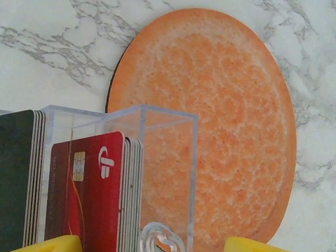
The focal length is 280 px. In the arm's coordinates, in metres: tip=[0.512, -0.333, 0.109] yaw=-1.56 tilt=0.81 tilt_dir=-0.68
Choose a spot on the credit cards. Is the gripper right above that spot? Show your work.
Credit cards: pixel (95, 223)
Where the gripper would land: (72, 221)
Offset right in the image ≈ -0.017 m (measured parallel to the ground, though from here the point appears right of the landing spot)
Offset up in the image ≈ 0.009 m
Image right, in the arm's axes = (cos(yaw), sin(yaw)) = (cos(-1.56), sin(-1.56)) = (0.011, -1.000)
Image up, in the arm's axes = (-sin(yaw), cos(yaw)) = (1.000, 0.011)
Move = offset right × image right + offset up × image up = -0.017 × (0.011, -1.000) + 0.009 × (1.000, 0.011) = (0.009, 0.017) m
Goal = tip + move = (0.512, -0.333) + (0.009, 0.017) = (0.521, -0.316) m
Distance to move = √(0.009² + 0.017²) = 0.019 m
Lined up (within 0.02 m)? 0.019 < 0.02, so yes
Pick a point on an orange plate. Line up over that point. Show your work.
Orange plate: pixel (207, 131)
Where the gripper would land: (72, 221)
Offset right in the image ≈ 0.108 m
Offset up in the image ≈ 0.067 m
Image right, in the arm's axes = (cos(yaw), sin(yaw)) = (cos(-1.56), sin(-1.56)) = (0.011, -1.000)
Image up, in the arm's axes = (-sin(yaw), cos(yaw)) = (1.000, 0.011)
Move = offset right × image right + offset up × image up = 0.108 × (0.011, -1.000) + 0.067 × (1.000, 0.011) = (0.068, -0.107) m
Goal = tip + move = (0.512, -0.333) + (0.068, -0.107) = (0.580, -0.440) m
Distance to move = √(0.068² + (-0.107)²) = 0.127 m
Lined up before moving (within 0.02 m)? 0.127 ≥ 0.02, so no
